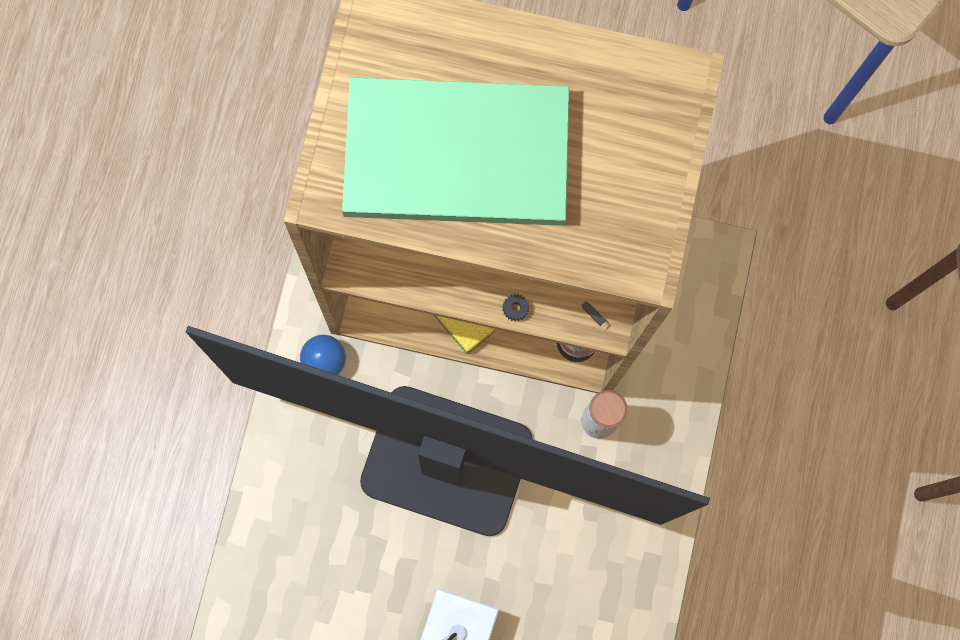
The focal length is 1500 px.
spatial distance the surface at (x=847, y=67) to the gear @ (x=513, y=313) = 1.49 m
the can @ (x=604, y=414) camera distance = 2.06 m
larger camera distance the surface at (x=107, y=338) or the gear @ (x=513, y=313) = the surface at (x=107, y=338)
